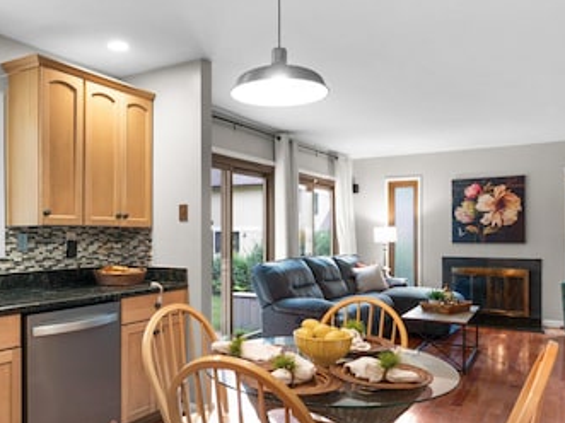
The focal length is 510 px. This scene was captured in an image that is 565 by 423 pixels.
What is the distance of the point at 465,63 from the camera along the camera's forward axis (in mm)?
3892

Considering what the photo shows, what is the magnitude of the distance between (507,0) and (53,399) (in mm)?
3147

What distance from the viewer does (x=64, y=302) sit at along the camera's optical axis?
99.5 inches

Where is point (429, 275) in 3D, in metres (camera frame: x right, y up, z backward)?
(2.12, -0.96, -7.75)

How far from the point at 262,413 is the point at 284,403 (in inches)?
4.3

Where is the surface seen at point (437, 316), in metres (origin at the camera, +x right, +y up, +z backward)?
(1.45, -1.01, -5.01)

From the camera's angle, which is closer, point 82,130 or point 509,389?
point 82,130

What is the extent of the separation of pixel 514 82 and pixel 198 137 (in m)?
2.66

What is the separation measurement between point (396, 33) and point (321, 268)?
330 centimetres

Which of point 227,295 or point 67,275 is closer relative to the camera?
point 67,275

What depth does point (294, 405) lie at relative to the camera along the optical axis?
1232mm

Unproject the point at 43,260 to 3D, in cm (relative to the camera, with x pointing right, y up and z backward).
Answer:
(-155, -31, -314)

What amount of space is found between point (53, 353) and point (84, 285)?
2.85 ft

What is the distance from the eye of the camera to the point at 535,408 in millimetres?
1451

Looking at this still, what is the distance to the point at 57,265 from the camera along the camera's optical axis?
322cm

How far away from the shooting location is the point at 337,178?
7.78 m

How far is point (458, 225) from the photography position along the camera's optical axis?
755 centimetres

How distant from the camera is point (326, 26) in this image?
10.3 ft

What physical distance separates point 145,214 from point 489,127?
4290 mm

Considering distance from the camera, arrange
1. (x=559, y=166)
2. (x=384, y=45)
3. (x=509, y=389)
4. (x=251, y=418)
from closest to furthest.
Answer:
(x=251, y=418) < (x=384, y=45) < (x=509, y=389) < (x=559, y=166)

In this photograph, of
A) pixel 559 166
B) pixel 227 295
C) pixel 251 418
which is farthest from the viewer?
pixel 559 166

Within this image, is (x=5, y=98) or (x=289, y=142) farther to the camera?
(x=289, y=142)

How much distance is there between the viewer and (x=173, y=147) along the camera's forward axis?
353 cm
